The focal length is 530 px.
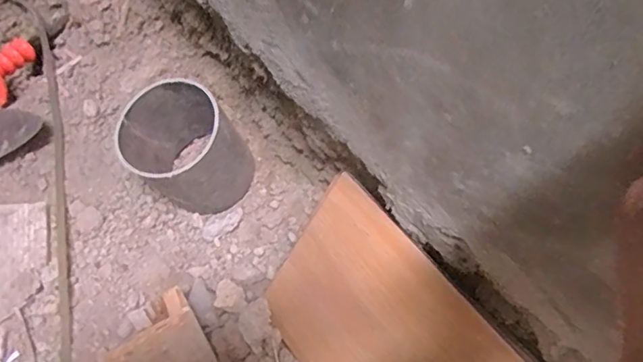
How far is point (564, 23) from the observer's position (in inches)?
8.17

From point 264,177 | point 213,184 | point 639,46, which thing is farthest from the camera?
point 264,177

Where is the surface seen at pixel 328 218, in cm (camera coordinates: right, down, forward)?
(0.7, 3.7, 51.4)

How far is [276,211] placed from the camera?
0.631 metres

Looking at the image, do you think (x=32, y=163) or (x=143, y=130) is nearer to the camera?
(x=143, y=130)

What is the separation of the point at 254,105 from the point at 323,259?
0.243 metres

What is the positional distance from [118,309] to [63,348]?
6.7cm

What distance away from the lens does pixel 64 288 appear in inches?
23.98

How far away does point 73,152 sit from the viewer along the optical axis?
27.04 inches

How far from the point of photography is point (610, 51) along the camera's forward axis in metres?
0.198

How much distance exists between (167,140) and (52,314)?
238mm

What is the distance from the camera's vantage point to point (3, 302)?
60.5 cm

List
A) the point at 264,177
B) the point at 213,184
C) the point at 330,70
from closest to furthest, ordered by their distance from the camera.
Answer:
the point at 330,70 < the point at 213,184 < the point at 264,177

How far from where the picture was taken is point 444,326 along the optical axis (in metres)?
0.435

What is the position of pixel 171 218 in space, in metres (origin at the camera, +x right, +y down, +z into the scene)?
(-0.186, 0.046, 0.650)

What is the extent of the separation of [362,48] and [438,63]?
2.64 inches

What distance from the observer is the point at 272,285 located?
56.7 centimetres

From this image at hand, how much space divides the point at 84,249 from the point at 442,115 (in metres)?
0.499

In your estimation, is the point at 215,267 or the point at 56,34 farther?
the point at 56,34

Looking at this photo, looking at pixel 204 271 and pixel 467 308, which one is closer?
pixel 467 308

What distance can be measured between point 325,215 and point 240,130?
0.224 metres

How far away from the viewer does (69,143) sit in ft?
2.288

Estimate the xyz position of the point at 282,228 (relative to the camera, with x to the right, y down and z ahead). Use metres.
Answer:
(-0.046, 0.056, 0.621)
